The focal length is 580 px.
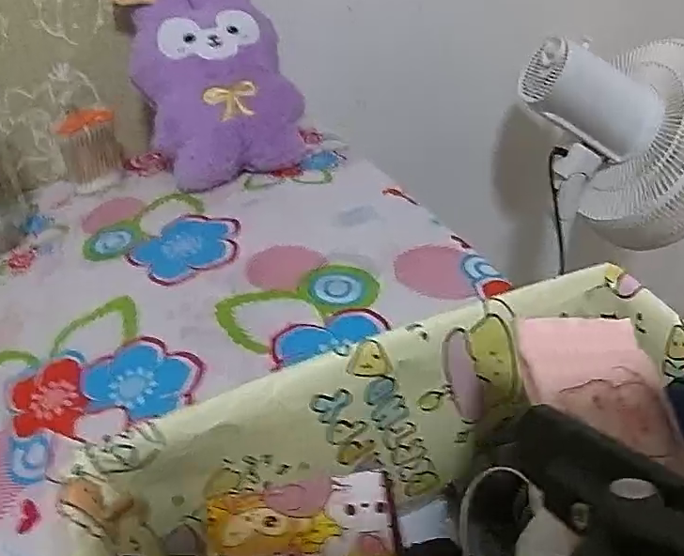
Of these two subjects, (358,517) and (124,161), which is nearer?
(358,517)

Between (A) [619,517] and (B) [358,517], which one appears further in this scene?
(B) [358,517]

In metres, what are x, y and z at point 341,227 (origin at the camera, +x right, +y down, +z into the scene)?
(0.000, -0.036, 0.417)

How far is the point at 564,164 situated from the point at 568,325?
557 millimetres

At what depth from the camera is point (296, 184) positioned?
0.482 m

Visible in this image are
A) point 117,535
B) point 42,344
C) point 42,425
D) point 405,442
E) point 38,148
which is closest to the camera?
point 117,535

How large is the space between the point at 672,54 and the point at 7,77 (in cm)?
73.6

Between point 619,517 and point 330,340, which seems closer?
point 619,517

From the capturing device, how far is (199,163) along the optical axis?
18.49 inches

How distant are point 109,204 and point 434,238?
11.15 inches

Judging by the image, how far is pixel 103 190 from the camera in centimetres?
51.6

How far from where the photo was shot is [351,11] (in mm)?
609

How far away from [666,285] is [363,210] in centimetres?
97.4

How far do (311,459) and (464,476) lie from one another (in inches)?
2.58

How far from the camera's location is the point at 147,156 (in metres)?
0.576

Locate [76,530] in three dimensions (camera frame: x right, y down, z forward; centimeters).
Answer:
(-6.2, 5.5, 11.4)

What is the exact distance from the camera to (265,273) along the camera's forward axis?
372 millimetres

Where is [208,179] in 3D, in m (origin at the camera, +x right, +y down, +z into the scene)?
(-0.112, -0.086, 0.479)

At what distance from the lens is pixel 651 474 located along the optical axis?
0.083m

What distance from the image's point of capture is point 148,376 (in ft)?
0.984

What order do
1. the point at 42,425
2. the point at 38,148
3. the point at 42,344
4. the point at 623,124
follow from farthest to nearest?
the point at 623,124
the point at 38,148
the point at 42,344
the point at 42,425

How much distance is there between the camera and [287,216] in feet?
1.427

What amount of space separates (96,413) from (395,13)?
552 millimetres
